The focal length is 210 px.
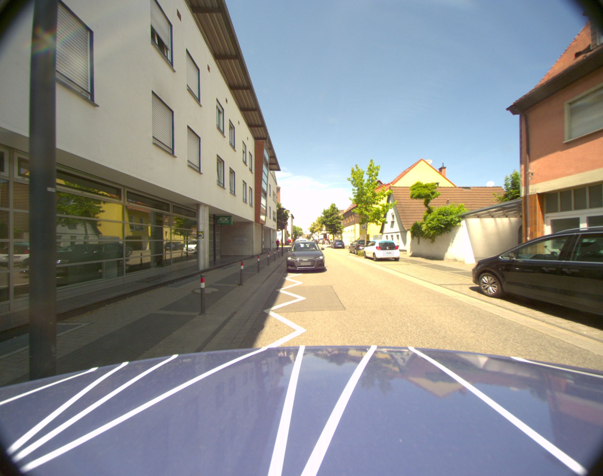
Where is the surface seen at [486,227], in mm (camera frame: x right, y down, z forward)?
(10318, -744, 11912)

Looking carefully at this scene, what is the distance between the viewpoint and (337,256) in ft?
66.1

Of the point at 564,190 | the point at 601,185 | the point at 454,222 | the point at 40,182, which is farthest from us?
the point at 454,222

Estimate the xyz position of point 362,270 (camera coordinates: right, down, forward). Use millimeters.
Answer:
(3169, 1600, 11157)

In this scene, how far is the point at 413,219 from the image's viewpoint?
1955 cm

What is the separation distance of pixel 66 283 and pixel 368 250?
49.5ft

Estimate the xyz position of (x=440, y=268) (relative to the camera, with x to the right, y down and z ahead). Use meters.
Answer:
(7.53, 1.54, 11.58)

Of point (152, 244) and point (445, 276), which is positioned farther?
point (445, 276)

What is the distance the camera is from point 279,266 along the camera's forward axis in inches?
523

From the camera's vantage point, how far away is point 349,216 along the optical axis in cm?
4165

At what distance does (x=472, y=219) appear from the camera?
12.0 metres

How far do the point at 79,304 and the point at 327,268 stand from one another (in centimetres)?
962

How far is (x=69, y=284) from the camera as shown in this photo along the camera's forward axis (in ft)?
19.7

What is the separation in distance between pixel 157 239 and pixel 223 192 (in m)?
3.78

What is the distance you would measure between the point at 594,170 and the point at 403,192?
15.2 meters

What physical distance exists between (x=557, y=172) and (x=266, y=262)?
14376 mm

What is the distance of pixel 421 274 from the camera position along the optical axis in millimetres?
9881

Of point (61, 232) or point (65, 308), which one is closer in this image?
point (65, 308)

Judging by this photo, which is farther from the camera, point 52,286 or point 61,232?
point 61,232

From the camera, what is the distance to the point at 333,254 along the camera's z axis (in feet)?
72.6

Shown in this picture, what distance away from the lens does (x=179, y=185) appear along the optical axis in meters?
7.12

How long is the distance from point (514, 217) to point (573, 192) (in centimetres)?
585

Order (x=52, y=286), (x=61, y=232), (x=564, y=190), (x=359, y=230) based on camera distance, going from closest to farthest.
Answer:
1. (x=52, y=286)
2. (x=564, y=190)
3. (x=61, y=232)
4. (x=359, y=230)
